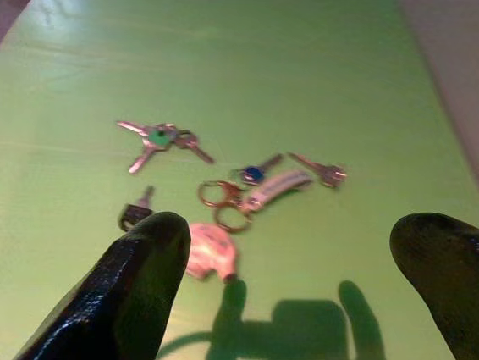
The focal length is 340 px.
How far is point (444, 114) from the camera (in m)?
0.364
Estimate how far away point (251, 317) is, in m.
0.219
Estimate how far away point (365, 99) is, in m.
0.356
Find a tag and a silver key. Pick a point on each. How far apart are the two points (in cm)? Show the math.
Tag: pixel (213, 252), depth: about 21.8 cm
Silver key: pixel (332, 176), depth: about 28.7 cm
Offset in the image plane: about 10.3 cm
Depth offset = 28.7 - 21.8 = 6.9 cm
Total distance = sqrt(offset in the image plane^2 + depth offset^2) = sqrt(10.3^2 + 6.9^2) = 12.4 cm
